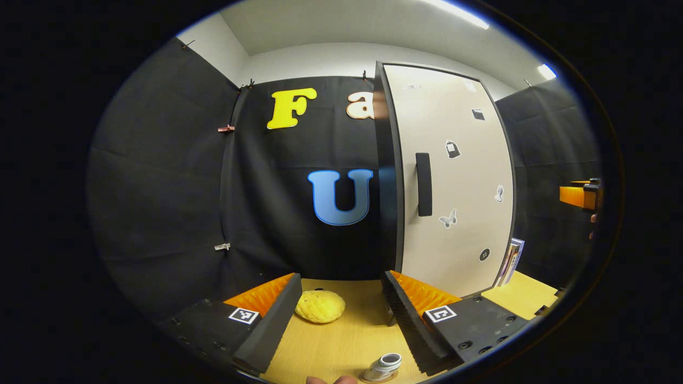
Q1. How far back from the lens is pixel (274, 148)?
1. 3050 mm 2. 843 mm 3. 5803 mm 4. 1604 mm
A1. 2.

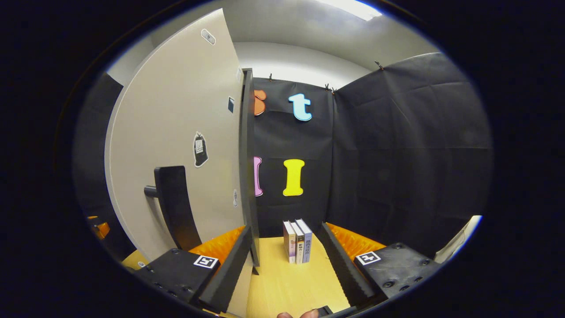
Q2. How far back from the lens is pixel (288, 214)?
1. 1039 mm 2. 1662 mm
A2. 1.

